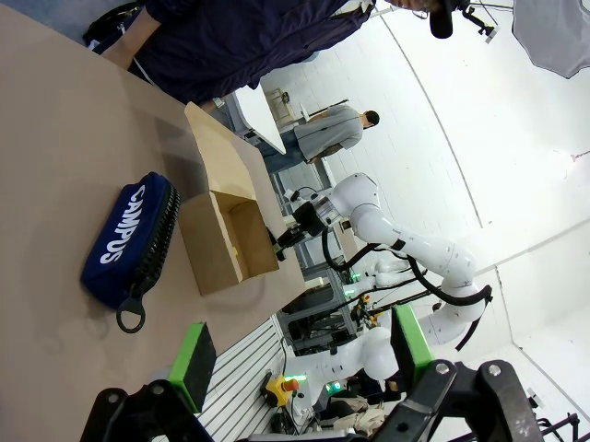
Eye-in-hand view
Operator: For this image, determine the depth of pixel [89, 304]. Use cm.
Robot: It's roughly 35.5 centimetres from the lens.
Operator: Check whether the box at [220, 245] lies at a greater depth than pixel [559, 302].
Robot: No.
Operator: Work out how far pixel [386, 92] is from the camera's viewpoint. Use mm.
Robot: 4024 millimetres, roughly.
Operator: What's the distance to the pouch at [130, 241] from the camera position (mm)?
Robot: Roughly 374 millimetres.
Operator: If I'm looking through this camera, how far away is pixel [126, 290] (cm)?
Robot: Its depth is about 36.4 centimetres.
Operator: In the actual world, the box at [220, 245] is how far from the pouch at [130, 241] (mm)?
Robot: Straight line: 230 millimetres.
